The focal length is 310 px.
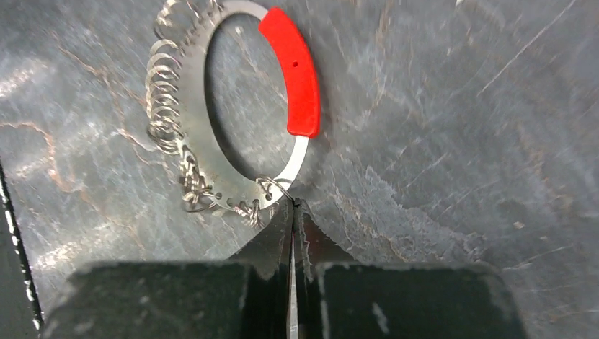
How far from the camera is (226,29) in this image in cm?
19.6

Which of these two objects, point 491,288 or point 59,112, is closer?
point 491,288

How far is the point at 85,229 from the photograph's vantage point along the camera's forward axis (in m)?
0.212

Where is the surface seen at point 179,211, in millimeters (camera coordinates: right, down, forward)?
(-75, 27, 195)

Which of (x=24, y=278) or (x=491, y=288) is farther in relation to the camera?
(x=24, y=278)

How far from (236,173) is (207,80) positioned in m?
0.064

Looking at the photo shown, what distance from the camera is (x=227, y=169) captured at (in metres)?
0.186

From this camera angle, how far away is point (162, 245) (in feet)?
0.644

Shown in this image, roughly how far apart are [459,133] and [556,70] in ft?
0.175

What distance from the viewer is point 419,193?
0.163m

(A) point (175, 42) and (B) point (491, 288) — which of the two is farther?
(A) point (175, 42)

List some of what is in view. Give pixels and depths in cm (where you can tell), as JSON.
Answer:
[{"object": "keyring", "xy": [194, 97]}, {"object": "red sleeve", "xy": [295, 76], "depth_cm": 17.0}]

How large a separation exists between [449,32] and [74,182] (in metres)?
0.257

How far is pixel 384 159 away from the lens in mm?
168

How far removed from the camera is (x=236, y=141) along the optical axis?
0.190m

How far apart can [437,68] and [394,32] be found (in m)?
0.031

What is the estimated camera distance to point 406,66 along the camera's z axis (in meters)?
0.169

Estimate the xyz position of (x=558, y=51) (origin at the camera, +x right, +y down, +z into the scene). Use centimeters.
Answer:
(12.7, -5.8, 15.2)
